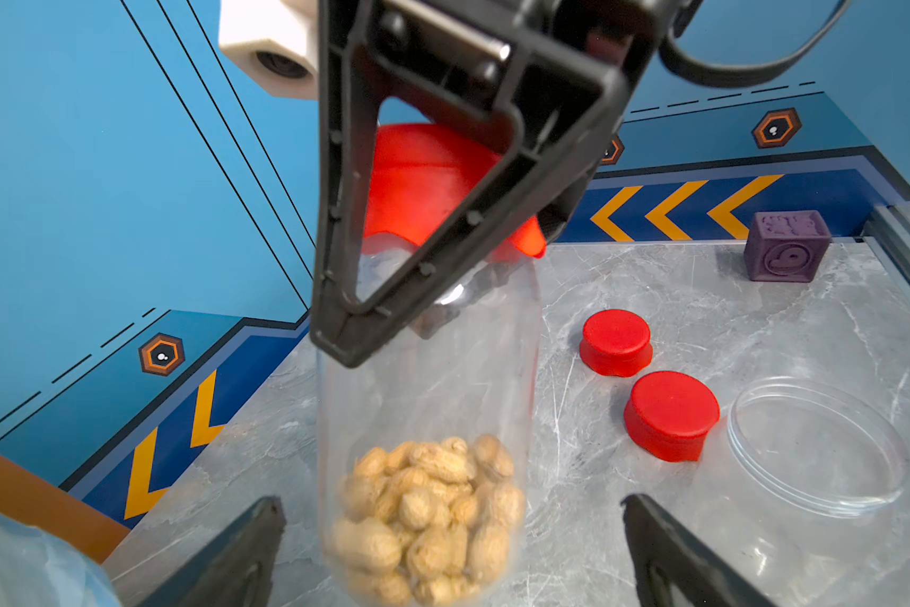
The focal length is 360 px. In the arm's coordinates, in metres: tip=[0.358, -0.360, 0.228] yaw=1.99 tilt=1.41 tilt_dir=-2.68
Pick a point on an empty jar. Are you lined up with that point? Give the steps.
Empty jar: at (817, 446)
Spot straight below the gripper: (477, 558)
Gap right in the picture ~ 0.153 m
Gap up in the picture ~ 0.053 m
Picture right, in the arm's axes = (cos(yaw), sin(yaw)) = (cos(1.99), sin(1.99)) = (-0.407, 0.913)
Picture up, in the arm's axes = (-sin(yaw), cos(yaw)) = (-0.913, -0.407)
Move = gap right * picture right + gap up * picture up = 0.153 * (-0.407, 0.913) + 0.053 * (-0.913, -0.407) = (-0.111, 0.118) m
Goal = tip + move = (0.358, -0.360) + (-0.111, 0.118) = (0.247, -0.242) m
Length of the move = sqrt((-0.111)**2 + 0.118**2) = 0.162 m
Lined up (within 0.02 m)? 0.162 >= 0.02, so no
